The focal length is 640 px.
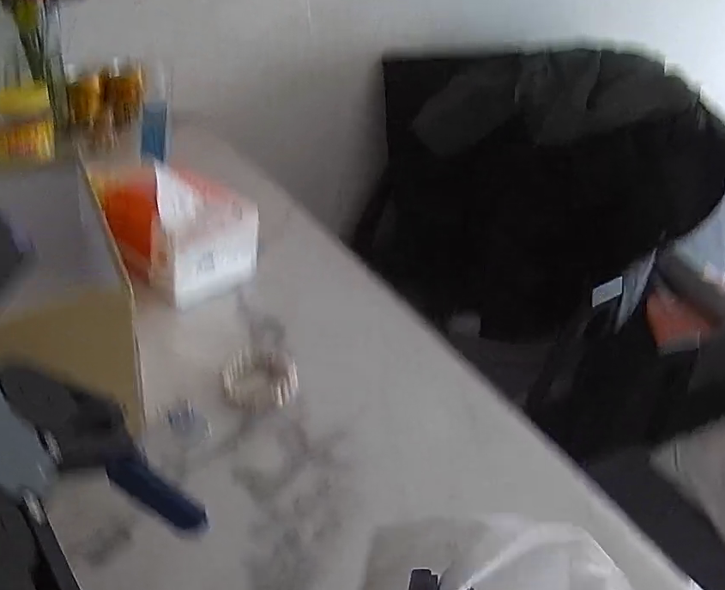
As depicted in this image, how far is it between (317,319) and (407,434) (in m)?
0.163

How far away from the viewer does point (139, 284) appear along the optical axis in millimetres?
612

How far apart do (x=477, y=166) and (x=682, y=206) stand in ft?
1.253

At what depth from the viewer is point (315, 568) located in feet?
1.191

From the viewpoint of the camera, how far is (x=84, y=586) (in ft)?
1.080

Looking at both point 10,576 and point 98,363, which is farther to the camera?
point 98,363

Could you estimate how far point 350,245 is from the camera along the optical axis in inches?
53.97

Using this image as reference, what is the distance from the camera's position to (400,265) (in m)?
1.292

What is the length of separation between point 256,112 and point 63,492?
854mm

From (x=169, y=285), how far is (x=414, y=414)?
260mm

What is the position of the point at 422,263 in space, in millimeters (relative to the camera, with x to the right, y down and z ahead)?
(117, -64, 1268)

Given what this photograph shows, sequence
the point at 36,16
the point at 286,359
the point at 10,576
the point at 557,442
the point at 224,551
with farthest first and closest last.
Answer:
the point at 557,442 > the point at 36,16 > the point at 286,359 > the point at 224,551 > the point at 10,576

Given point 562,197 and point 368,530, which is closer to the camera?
point 368,530

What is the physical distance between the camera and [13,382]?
24.4 cm

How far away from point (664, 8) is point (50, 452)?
5.763ft

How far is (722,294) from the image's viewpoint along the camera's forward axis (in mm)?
1141

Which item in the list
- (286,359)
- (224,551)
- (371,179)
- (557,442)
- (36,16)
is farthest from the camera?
(371,179)

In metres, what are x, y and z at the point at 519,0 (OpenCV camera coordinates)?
(0.311, -0.651, 1.255)

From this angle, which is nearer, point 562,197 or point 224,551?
point 224,551

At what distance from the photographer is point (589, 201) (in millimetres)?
1061

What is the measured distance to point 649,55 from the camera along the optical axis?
1.122m

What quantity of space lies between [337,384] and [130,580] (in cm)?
23.6

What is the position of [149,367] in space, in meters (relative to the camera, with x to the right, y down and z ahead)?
(-0.177, 0.054, 0.509)
